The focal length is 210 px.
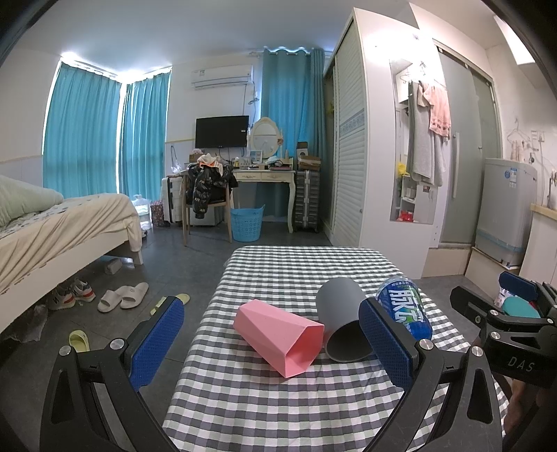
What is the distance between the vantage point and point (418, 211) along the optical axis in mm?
1220

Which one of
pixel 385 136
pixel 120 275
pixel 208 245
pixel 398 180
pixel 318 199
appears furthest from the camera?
pixel 318 199

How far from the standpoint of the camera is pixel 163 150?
274.6 centimetres

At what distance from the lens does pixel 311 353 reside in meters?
0.217

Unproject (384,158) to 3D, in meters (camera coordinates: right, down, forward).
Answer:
(0.698, -0.492, 1.112)

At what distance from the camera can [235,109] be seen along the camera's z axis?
2446mm

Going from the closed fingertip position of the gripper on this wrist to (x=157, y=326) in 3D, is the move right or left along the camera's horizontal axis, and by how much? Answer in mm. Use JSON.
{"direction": "left", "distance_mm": 49}

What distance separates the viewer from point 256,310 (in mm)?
235

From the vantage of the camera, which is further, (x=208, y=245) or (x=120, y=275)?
(x=208, y=245)

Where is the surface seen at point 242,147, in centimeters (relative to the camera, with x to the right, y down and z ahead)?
(-37.0, -117.4, 259.2)

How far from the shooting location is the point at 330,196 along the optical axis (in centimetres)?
225.2

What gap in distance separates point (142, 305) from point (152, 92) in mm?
3280

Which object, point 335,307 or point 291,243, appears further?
point 291,243

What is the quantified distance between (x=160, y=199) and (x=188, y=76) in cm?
191.6

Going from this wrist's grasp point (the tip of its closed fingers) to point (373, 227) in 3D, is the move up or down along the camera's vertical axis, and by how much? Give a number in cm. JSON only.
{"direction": "up", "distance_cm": 10.2}

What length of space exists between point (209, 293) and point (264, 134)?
6.838 ft

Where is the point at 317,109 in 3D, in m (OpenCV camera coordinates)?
(0.596, -1.635, 2.323)

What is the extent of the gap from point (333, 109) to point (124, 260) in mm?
2822

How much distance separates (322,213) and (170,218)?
192.7 centimetres

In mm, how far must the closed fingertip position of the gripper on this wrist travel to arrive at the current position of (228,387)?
138

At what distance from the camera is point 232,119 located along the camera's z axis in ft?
8.034

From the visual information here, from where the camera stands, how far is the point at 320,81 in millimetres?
2176

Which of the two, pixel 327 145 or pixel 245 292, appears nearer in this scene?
pixel 245 292

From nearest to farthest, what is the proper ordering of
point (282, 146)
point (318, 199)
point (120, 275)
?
point (120, 275), point (318, 199), point (282, 146)

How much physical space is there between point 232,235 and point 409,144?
5.847 ft

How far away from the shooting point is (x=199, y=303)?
44.24 inches

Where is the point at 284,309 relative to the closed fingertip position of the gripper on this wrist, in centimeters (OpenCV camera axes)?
(2.2, 7.5, 19.0)
